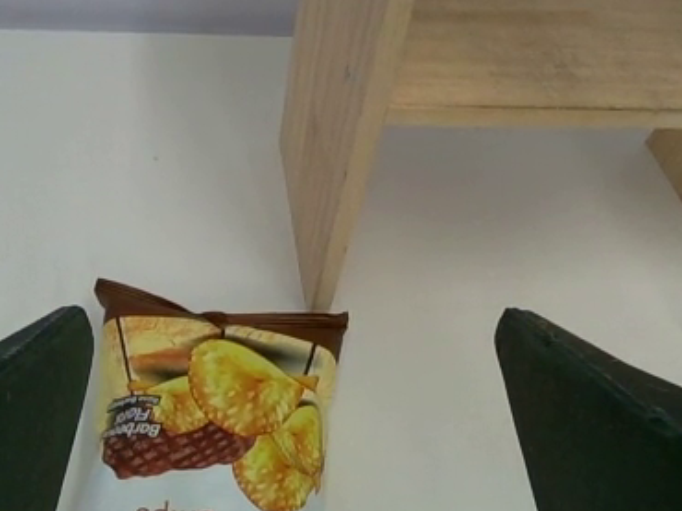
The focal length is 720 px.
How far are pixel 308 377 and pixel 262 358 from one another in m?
0.032

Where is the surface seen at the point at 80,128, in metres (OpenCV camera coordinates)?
(-0.236, -0.115, 0.637)

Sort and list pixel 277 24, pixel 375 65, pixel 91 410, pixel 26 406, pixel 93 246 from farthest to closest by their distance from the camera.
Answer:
pixel 277 24, pixel 93 246, pixel 91 410, pixel 375 65, pixel 26 406

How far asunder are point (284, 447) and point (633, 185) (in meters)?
0.468

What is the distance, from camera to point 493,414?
52.8 centimetres

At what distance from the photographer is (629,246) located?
2.157 feet

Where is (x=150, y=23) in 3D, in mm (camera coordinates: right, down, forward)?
(-201, -244, 739)

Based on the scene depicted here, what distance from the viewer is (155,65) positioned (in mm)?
707

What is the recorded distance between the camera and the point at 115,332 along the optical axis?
44.2cm

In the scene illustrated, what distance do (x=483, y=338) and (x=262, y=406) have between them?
21.6cm

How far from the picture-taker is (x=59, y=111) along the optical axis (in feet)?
2.121

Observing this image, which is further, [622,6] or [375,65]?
[622,6]

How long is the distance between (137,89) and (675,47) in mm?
465

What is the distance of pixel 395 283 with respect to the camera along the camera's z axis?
587 mm

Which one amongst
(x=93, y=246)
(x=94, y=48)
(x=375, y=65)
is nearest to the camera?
(x=375, y=65)

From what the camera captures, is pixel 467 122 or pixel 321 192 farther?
pixel 321 192

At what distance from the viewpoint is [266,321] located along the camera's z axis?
1.587 feet

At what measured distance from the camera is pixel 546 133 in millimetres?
738

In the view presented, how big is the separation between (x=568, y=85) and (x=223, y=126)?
1.125 ft

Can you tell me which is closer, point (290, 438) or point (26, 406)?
point (26, 406)

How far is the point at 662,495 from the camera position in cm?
8.6

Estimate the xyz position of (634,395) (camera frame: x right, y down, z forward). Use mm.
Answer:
(40, 19, 99)
